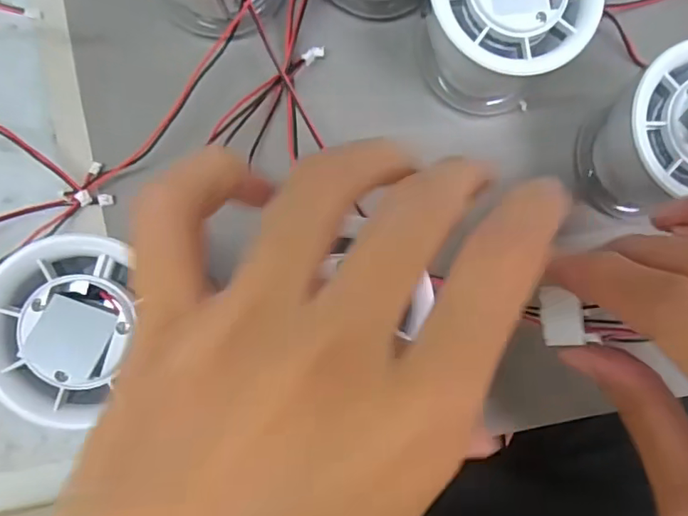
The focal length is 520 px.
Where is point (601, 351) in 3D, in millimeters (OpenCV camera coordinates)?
(80, 29, 150)

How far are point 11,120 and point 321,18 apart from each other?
127 millimetres

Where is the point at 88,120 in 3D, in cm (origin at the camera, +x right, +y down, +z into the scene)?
(-9.8, -5.4, 21.9)

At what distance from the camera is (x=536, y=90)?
0.213m

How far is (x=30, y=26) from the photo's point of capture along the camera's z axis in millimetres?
221

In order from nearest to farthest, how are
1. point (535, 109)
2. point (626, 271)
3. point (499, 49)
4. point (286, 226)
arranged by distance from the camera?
point (286, 226) < point (626, 271) < point (499, 49) < point (535, 109)

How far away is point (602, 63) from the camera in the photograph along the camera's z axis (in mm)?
215

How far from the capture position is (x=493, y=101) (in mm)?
212

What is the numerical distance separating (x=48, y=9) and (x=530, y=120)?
19.8 centimetres

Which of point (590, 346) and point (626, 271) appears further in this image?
point (590, 346)

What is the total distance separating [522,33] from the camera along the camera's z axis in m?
0.162

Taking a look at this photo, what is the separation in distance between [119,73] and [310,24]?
79mm

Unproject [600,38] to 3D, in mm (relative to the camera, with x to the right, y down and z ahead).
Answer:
(114, -97, 215)

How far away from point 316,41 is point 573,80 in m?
0.111

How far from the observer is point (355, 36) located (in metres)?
0.216

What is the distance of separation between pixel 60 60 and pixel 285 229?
16.7 cm

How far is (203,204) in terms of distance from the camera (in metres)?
0.112

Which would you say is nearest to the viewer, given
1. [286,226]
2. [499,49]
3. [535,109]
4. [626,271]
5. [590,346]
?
[286,226]

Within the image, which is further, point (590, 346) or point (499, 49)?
point (499, 49)

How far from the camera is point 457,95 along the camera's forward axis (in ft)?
0.702

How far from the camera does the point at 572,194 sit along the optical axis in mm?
209

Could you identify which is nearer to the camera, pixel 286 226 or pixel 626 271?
pixel 286 226
